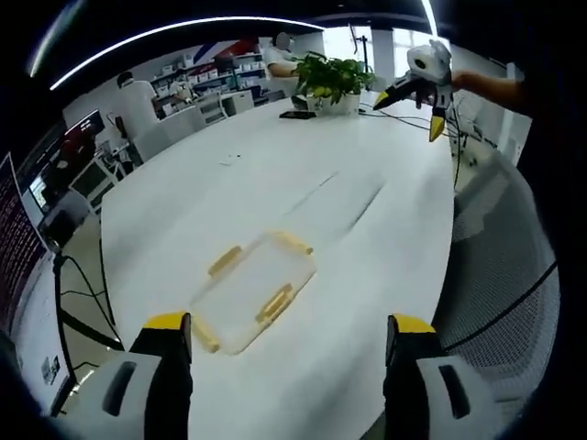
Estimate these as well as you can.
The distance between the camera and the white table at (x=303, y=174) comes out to 43.3 cm.
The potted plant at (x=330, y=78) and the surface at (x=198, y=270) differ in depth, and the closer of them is the surface at (x=198, y=270).
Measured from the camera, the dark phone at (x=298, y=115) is 79.9 cm away.
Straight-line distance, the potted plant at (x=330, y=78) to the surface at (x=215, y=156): 60.7 cm.
